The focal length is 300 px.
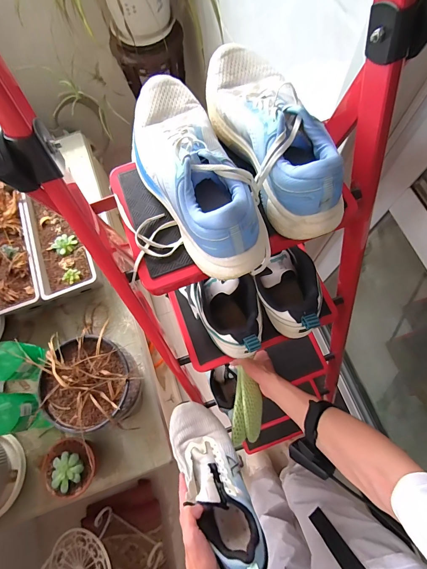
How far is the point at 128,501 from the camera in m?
1.163

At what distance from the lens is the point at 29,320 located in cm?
102.3

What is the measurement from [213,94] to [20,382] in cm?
102.6

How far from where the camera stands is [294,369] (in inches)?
31.22

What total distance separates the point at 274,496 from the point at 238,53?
118.5cm

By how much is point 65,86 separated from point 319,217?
113.6 cm

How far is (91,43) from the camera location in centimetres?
106.2

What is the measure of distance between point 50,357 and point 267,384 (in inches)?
22.42

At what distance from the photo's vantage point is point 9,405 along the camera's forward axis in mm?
727

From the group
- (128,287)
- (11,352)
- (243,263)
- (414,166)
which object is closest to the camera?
(243,263)

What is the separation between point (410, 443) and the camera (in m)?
1.122

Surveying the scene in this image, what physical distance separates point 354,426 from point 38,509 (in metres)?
0.974

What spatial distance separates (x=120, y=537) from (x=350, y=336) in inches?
45.92

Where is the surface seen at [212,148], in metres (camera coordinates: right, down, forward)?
(-0.002, -0.162, 0.353)

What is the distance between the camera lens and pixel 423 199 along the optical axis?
0.521 metres

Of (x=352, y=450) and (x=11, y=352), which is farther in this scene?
(x=11, y=352)

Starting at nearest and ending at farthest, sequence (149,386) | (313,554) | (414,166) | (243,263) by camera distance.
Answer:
(243,263) < (414,166) < (313,554) < (149,386)

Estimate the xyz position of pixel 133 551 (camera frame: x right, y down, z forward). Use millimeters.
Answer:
(-293, 976, 1085)

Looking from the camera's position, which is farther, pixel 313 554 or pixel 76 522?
pixel 76 522

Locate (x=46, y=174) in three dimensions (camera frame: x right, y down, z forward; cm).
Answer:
(-14.7, -9.6, 26.2)

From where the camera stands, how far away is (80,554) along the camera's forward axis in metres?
0.861

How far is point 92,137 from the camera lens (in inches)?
55.56

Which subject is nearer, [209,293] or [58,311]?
[209,293]
